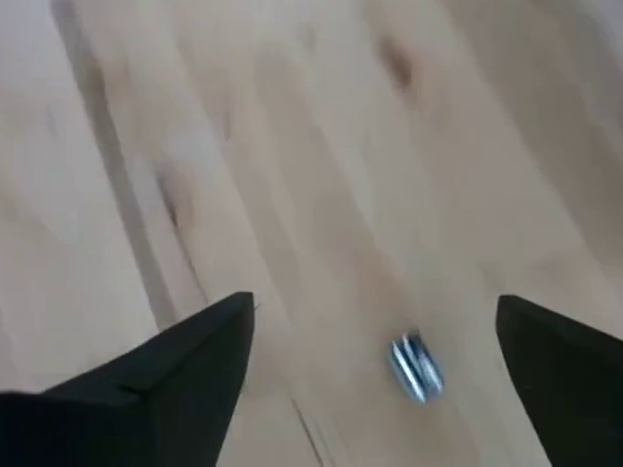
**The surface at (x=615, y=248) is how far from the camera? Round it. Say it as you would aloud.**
eighteen centimetres

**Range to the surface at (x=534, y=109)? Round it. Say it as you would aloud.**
twenty centimetres

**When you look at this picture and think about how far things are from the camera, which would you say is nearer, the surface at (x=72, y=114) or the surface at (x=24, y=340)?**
the surface at (x=24, y=340)

